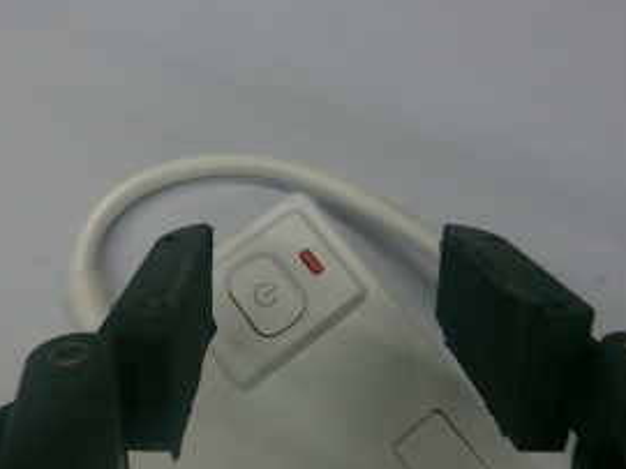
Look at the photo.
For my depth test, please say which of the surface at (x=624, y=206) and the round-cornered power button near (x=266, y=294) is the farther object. surface at (x=624, y=206)
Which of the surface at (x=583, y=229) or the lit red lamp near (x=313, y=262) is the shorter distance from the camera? lit red lamp near (x=313, y=262)
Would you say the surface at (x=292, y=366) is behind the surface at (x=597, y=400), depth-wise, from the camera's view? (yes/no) Yes
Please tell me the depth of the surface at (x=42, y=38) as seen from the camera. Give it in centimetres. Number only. 17.0
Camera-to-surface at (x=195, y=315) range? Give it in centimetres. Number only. 8.1
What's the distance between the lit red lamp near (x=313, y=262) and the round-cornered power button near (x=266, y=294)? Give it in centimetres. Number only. 1.3
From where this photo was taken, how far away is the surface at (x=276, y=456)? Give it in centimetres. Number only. 10.8
